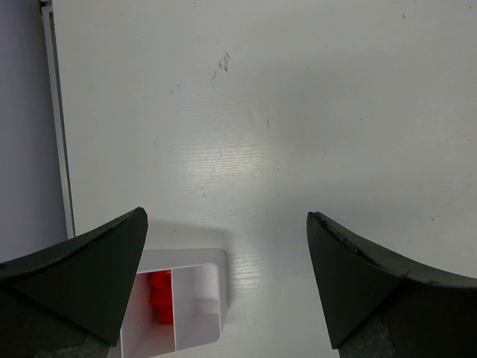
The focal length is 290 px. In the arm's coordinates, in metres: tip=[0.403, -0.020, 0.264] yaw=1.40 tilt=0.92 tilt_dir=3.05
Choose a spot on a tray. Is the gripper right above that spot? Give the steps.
Tray: at (203, 261)
Spot straight below the gripper: (253, 200)
Gap right in the picture ~ -0.054 m
Gap up in the picture ~ -0.069 m
Picture right, in the arm's axes = (cos(yaw), sin(yaw)) = (cos(1.40), sin(1.40)) = (0.170, 0.985)
Picture up, in the arm's axes = (-sin(yaw), cos(yaw)) = (-0.985, 0.170)
Move = gap right * picture right + gap up * picture up = -0.054 * (0.170, 0.985) + (-0.069) * (-0.985, 0.170) = (0.059, -0.065) m
Goal = tip + move = (0.403, -0.020) + (0.059, -0.065) = (0.462, -0.085) m
Distance to move = sqrt(0.059**2 + (-0.065)**2) = 0.088 m
Lined up (within 0.02 m)? 0.088 >= 0.02, so no
